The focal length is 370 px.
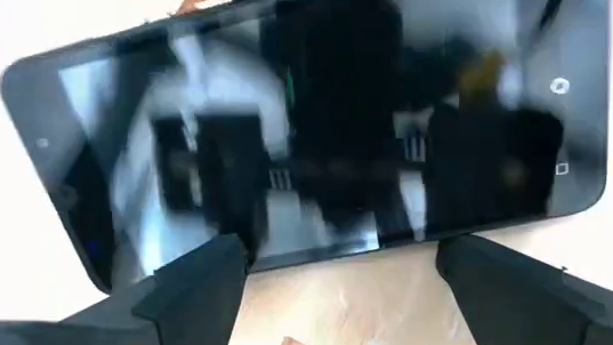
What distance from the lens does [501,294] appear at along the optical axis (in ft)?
0.251

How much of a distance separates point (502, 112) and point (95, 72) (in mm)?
101

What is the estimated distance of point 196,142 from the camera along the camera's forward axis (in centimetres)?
9.6

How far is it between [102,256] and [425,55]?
10.3 centimetres

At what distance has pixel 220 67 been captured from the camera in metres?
0.090

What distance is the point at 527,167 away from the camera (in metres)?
0.095

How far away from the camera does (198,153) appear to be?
0.096 m

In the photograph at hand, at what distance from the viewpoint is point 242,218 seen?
0.326ft

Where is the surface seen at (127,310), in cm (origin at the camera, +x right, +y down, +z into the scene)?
(-3.0, 2.3, 6.2)

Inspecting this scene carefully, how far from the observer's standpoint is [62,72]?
0.091 metres

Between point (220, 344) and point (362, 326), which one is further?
point (362, 326)

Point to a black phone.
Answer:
(313, 134)

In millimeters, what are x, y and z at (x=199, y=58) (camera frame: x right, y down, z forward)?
(-25, -27, 89)

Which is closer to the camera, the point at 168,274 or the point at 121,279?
the point at 168,274

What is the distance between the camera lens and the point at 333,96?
0.290 feet

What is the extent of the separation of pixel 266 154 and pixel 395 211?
3.7 centimetres

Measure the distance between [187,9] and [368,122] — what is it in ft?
0.197
